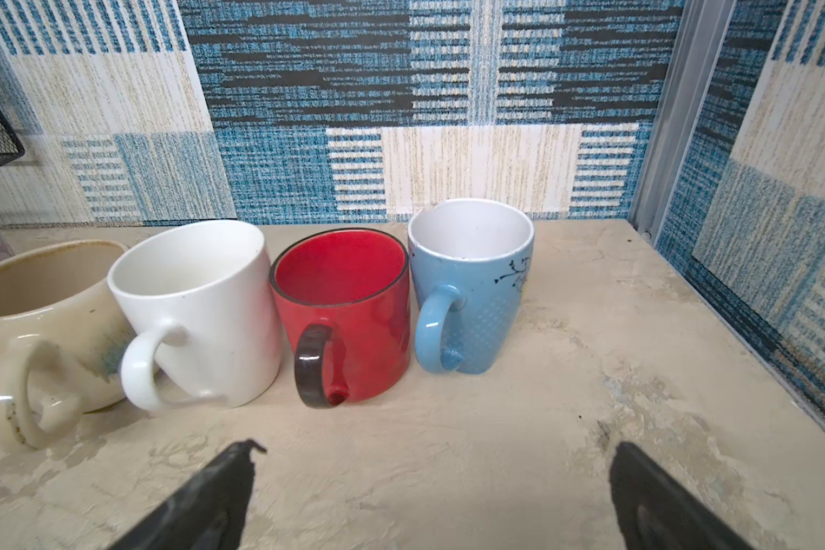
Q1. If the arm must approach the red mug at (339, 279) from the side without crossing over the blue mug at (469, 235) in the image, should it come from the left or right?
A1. left

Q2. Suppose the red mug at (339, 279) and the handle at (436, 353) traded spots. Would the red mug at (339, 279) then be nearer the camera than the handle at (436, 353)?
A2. yes

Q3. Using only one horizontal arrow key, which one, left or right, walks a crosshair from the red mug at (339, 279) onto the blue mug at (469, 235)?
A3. right

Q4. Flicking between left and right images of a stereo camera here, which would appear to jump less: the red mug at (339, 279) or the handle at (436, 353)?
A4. the red mug

